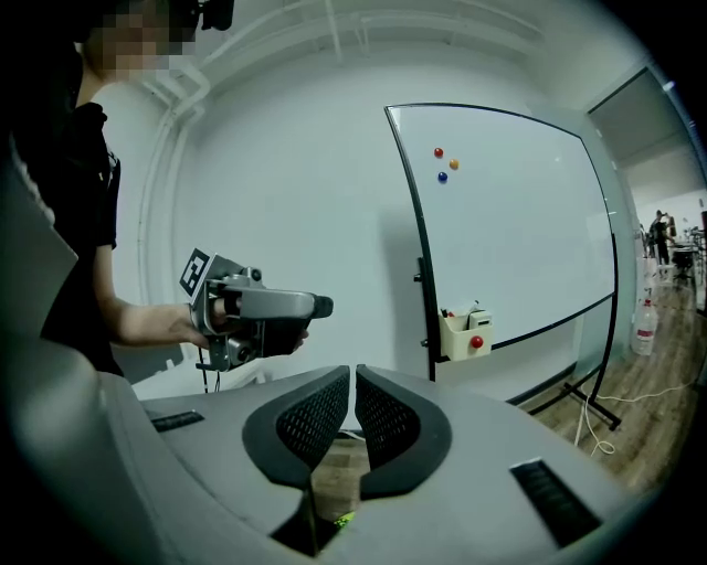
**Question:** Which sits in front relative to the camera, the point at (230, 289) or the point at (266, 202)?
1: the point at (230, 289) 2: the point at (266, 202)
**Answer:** 1

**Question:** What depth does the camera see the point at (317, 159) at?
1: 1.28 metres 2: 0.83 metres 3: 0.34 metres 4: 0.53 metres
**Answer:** 2

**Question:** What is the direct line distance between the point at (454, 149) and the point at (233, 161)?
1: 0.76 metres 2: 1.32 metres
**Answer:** 2

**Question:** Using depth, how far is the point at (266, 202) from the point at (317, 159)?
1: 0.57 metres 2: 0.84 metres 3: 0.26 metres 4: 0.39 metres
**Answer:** 4

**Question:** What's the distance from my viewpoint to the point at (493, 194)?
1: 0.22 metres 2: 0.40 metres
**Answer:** 2

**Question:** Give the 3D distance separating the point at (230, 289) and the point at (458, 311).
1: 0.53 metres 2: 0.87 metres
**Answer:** 1

